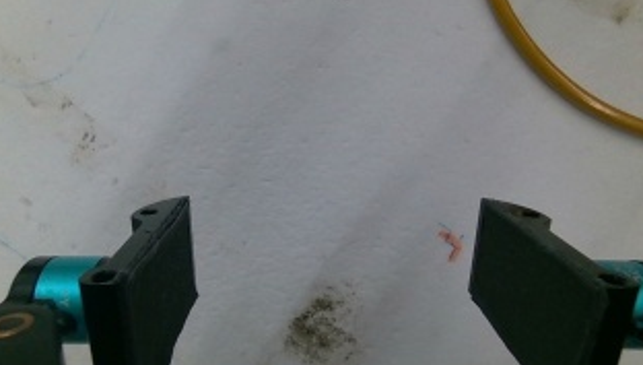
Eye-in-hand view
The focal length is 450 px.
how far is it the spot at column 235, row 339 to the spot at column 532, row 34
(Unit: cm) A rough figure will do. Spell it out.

Fifteen centimetres.

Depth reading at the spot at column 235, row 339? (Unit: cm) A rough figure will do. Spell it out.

Sixteen centimetres.

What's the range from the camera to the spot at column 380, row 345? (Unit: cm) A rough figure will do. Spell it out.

Fifteen centimetres.

